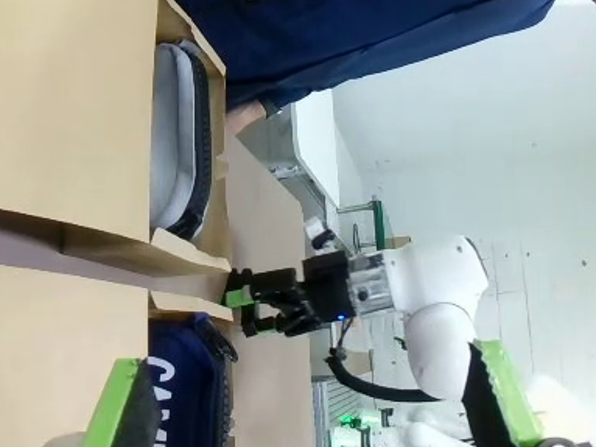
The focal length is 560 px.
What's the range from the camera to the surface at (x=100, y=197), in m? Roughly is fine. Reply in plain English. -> Relative to the camera, the surface at (x=100, y=197) sits at a depth of 0.38 m.
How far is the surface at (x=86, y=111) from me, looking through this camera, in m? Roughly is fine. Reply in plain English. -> The distance from the camera to the surface at (x=86, y=111) is 0.38 m.
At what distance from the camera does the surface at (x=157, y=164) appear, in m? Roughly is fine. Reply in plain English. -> From where the picture was taken, the surface at (x=157, y=164) is about 0.51 m away.
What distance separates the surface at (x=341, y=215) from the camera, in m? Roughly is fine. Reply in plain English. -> The distance between the camera and the surface at (x=341, y=215) comes out to 2.35 m.
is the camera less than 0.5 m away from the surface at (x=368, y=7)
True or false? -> False
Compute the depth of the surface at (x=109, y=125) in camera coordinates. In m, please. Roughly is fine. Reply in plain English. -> The distance from the camera to the surface at (x=109, y=125) is 0.40 m.
